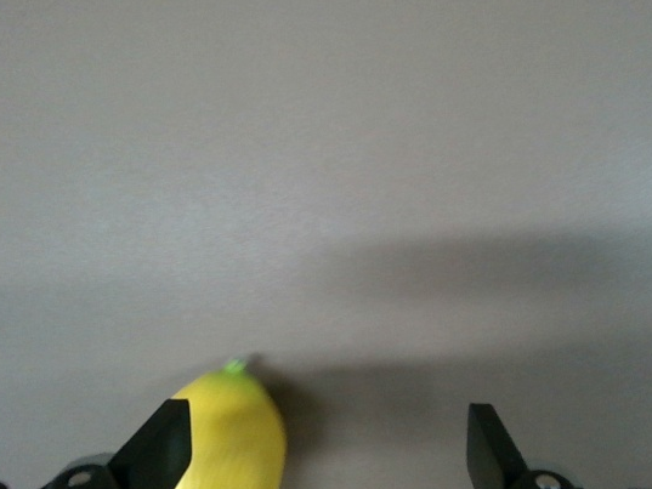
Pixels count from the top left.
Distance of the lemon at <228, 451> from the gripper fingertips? 4.9 cm
